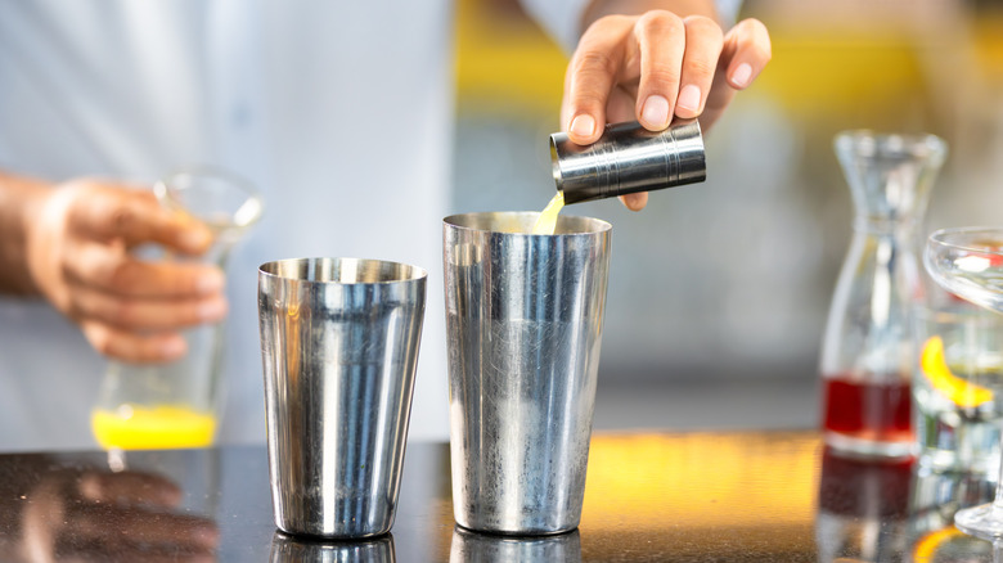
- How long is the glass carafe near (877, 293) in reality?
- approx. 18.5 centimeters
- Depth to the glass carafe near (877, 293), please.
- approx. 111.0 centimeters
